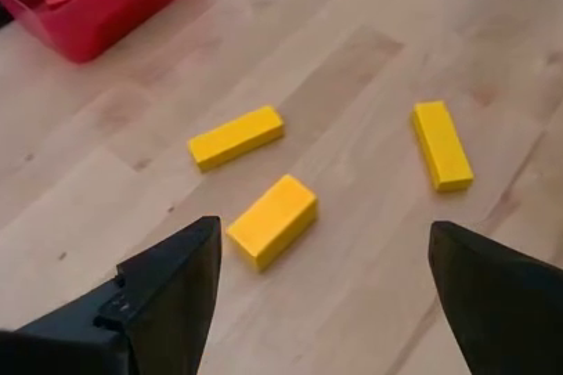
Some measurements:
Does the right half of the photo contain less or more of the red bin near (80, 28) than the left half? less
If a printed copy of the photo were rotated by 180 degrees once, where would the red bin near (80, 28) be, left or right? right
